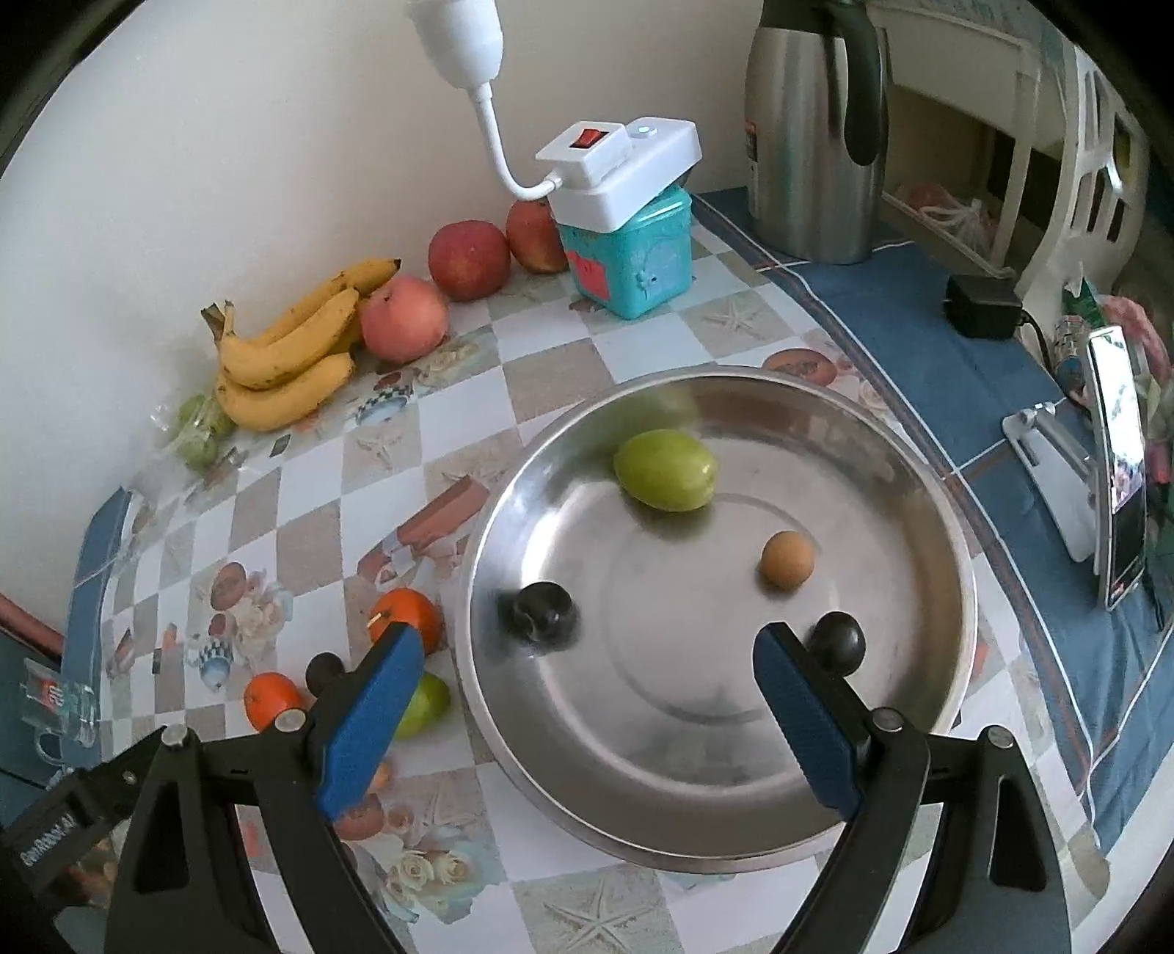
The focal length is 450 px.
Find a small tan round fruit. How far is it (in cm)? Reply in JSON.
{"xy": [789, 555], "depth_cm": 18.4}
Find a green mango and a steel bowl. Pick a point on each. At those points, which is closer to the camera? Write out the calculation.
Green mango: at (666, 468), depth ≈ 20.6 cm
Steel bowl: at (637, 730), depth ≈ 18.2 cm
Comparison: 18.2 < 20.6
Closer: steel bowl
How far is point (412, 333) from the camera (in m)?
0.31
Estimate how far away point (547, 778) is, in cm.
15.5
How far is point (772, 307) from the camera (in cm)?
29.1
